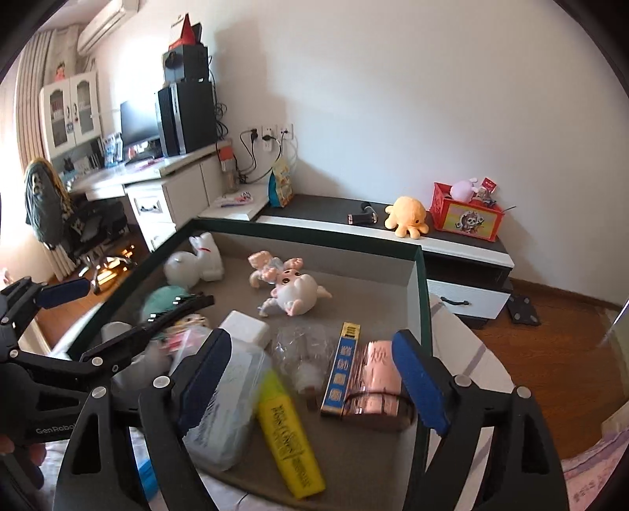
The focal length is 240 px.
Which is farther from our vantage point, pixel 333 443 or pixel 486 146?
pixel 486 146

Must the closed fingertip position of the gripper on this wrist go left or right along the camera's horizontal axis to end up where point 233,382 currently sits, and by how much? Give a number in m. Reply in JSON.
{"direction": "left", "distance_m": 0.047}

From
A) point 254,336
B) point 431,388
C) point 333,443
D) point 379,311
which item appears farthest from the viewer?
point 379,311

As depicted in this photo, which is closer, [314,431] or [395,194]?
[314,431]

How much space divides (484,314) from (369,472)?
1.196 metres

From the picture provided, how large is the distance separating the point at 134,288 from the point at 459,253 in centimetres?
102.3

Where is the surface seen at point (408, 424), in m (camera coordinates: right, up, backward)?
(0.062, -0.098, -0.122)

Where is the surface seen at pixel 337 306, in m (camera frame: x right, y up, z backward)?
(0.027, -0.037, -0.241)

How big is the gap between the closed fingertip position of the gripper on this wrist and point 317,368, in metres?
0.064

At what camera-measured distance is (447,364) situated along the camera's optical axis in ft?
0.593

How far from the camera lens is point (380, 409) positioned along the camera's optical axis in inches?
4.72

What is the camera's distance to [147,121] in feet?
3.365

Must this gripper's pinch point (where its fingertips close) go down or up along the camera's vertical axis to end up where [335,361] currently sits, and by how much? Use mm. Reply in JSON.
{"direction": "down", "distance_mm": 33}

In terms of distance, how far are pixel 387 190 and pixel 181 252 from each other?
1.124 meters

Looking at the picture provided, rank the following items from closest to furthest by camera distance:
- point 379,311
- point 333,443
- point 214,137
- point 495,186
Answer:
point 333,443
point 379,311
point 495,186
point 214,137

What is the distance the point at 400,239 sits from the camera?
91.5 centimetres

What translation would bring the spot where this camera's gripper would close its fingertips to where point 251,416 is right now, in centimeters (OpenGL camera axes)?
(-3.8, -5.7, -0.1)

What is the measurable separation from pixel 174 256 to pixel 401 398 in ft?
0.840

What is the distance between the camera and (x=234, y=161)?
117.9 centimetres

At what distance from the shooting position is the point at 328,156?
1.128m

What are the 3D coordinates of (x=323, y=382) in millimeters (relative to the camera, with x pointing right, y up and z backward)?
(10, -86, -170)

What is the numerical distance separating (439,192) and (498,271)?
457 mm

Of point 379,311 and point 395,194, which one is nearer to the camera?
point 379,311

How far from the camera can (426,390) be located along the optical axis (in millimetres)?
72

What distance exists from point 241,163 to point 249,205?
0.353 metres

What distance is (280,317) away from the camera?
23.1cm

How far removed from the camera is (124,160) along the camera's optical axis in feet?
4.366
